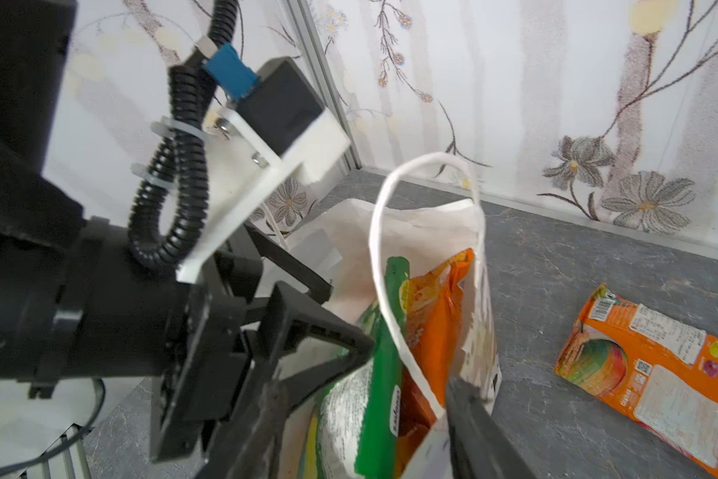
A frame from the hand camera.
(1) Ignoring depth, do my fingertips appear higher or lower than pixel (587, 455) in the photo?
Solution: higher
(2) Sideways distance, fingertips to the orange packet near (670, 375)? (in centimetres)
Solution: 31.6 to the right
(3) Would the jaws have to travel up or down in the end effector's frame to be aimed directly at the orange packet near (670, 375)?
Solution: down
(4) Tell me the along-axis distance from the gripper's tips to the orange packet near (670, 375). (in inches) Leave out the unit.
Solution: 6.0
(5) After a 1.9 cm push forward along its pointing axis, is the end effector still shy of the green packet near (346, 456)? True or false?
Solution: true
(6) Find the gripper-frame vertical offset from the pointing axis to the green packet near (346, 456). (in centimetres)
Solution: 11.0 down
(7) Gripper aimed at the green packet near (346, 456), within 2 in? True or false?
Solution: false
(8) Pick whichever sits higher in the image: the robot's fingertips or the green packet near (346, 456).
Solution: the robot's fingertips
